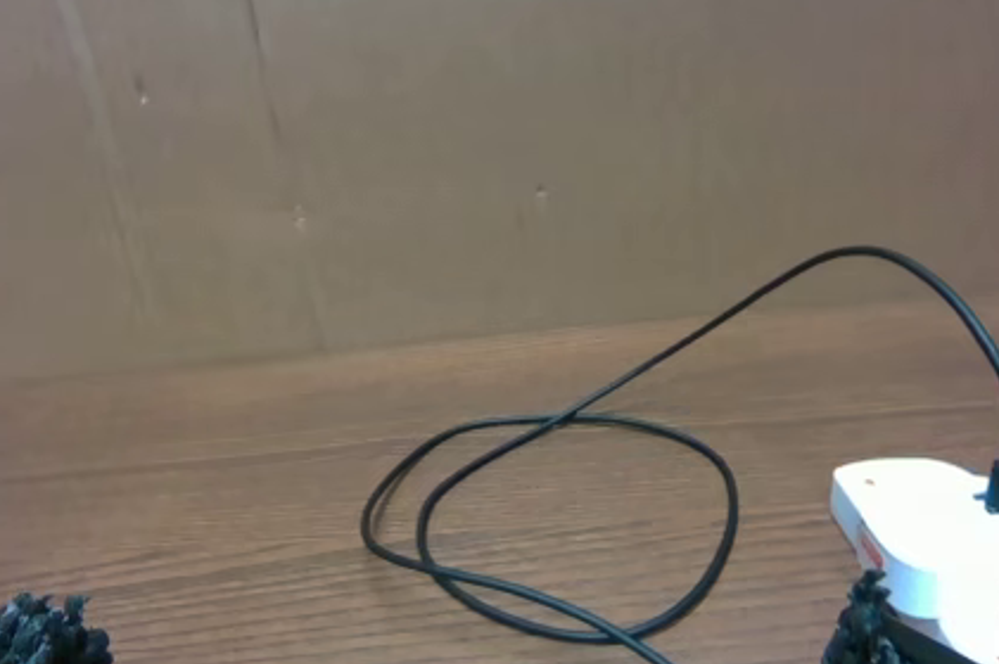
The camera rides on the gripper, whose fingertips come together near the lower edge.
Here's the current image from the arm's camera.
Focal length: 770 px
| forward distance from fingertips along the gripper's axis to the socket seen at (962, 537) | 15.7 cm |
| L/R of the socket seen at (962, 537) w.r.t. gripper | right |
